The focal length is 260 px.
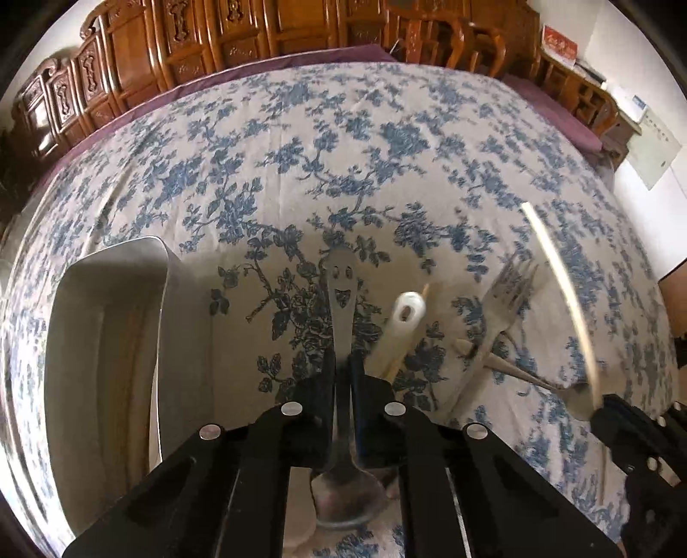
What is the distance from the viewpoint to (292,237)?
0.178m

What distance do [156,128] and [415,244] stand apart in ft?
1.378

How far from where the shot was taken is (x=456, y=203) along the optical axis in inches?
7.62

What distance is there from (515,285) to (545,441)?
11.6 cm

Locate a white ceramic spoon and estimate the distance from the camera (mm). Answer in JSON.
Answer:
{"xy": [404, 318], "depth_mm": 146}

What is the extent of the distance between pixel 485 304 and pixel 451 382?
0.190ft

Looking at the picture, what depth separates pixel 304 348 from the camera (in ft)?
0.486

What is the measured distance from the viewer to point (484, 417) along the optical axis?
5.06 inches

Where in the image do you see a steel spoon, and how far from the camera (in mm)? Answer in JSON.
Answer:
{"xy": [341, 292], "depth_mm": 155}

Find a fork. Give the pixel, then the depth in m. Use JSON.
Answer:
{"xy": [507, 301], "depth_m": 0.159}

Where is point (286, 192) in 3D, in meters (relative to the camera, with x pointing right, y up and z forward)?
(-0.045, 0.080, 0.197)

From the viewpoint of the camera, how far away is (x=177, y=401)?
0.095 m

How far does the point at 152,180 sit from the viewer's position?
8.51 inches

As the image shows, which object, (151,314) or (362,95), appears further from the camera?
(362,95)

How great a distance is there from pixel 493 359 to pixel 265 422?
138 millimetres

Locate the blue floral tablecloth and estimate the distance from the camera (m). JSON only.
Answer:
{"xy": [344, 150], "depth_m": 0.219}

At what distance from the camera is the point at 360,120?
0.244 meters

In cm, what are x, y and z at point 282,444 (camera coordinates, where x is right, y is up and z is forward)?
(-1.7, -4.4, 6.6)

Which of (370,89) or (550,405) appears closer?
(550,405)

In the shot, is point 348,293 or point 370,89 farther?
point 370,89

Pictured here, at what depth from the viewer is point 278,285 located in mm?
164

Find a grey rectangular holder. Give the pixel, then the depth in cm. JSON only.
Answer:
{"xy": [120, 344], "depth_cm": 14.3}
